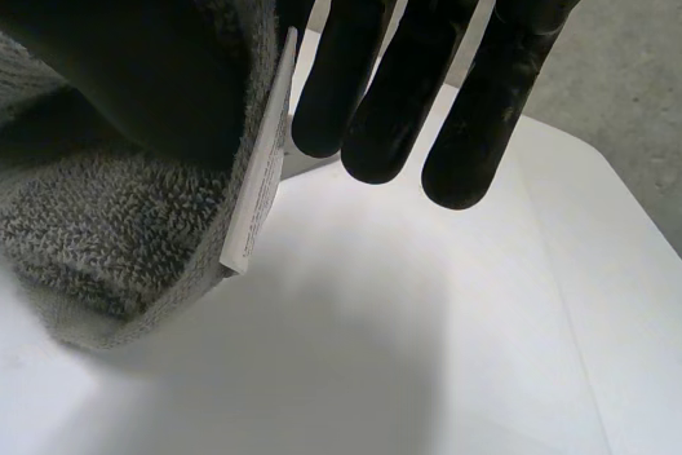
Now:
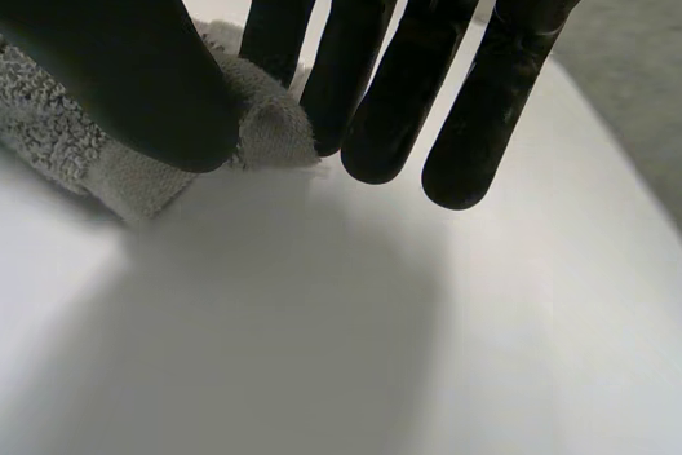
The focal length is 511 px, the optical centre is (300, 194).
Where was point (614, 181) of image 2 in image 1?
[661, 277]
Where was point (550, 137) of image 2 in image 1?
[595, 231]
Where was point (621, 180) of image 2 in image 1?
[669, 275]
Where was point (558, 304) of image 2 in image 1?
[614, 408]
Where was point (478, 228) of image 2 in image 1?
[531, 327]
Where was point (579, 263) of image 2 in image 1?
[632, 364]
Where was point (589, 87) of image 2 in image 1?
[629, 172]
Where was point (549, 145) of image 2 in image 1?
[594, 239]
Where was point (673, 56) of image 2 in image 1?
out of view
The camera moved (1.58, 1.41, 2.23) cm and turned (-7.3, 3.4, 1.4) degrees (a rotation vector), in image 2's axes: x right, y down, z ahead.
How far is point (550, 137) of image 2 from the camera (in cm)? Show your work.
Match in image 1: (595, 231)
Lens distortion: small
Corrected for the turn = (595, 231) rotated by (7.3, -3.4, -1.4) degrees = (556, 159)
Disparity in y = 159 − 137 = 22 px
Pixels from centre = 159 − 194 = -35 px
Depth = (focal length × move down − pixels from centre × move ahead) / disparity = (511 × 1.41 − (-35) × 2.23) / 22 = (720.51 − (-78.05)) / 22 = 798.56 / 22 = 36.3 cm
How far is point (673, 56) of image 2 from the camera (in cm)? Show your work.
Match in image 1: out of view, so can't triangulate
Depth by eye ≈ 60.0 cm
